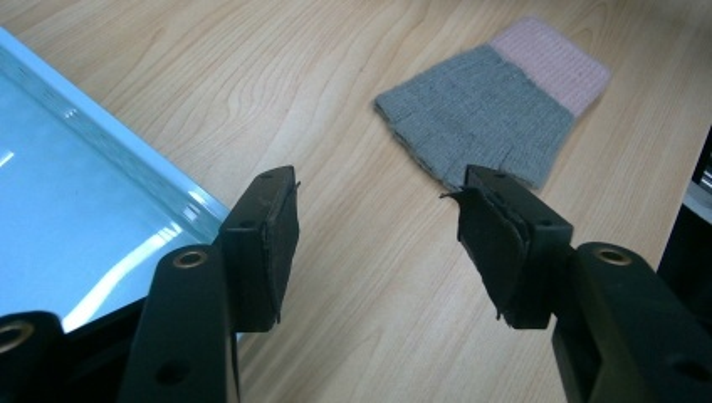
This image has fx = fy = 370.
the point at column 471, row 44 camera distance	11 inches
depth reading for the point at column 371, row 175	9 inches
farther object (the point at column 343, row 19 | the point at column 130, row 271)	the point at column 343, row 19
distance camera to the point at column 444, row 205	9 inches
